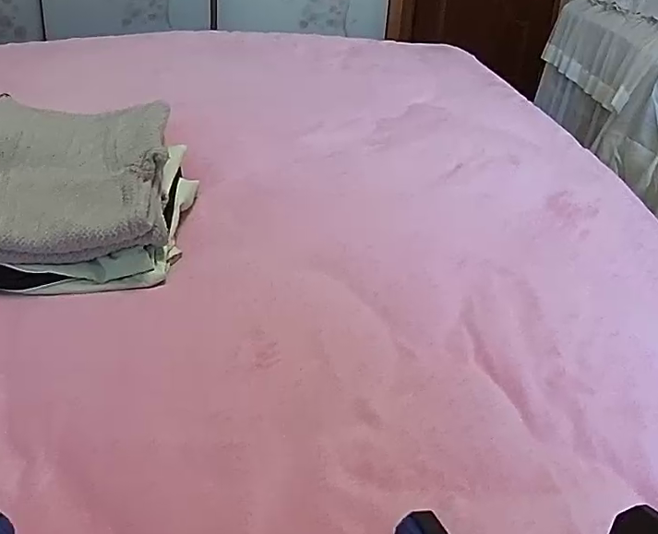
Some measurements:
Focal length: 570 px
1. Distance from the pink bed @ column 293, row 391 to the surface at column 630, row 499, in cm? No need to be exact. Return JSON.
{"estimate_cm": 30}
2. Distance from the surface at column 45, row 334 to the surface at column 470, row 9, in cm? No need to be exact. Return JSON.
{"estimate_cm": 288}
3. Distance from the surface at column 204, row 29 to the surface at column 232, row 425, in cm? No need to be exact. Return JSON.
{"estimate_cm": 204}
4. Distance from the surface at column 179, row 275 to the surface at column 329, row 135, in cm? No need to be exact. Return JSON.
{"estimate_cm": 45}
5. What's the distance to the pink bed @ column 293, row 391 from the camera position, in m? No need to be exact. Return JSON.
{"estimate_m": 0.44}
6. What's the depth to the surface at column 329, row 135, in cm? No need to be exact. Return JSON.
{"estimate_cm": 90}
